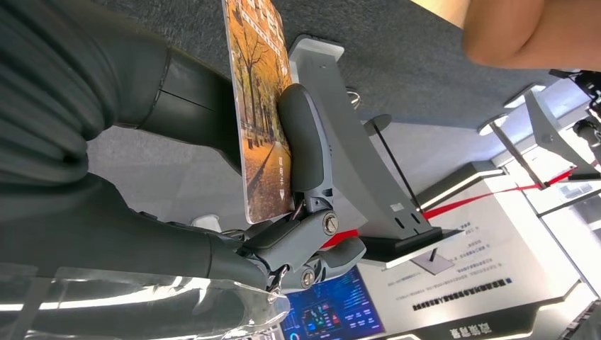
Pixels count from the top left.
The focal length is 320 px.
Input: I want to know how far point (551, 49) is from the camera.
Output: From the viewpoint of this photo, point (551, 49) is 48.6 centimetres away.
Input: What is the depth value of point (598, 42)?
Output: Looking through the camera, point (598, 42) is about 45.5 centimetres away.
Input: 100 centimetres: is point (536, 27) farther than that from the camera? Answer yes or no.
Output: no
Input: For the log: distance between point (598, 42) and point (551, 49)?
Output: A string stretched from point (598, 42) to point (551, 49) would measure 5.2 centimetres.
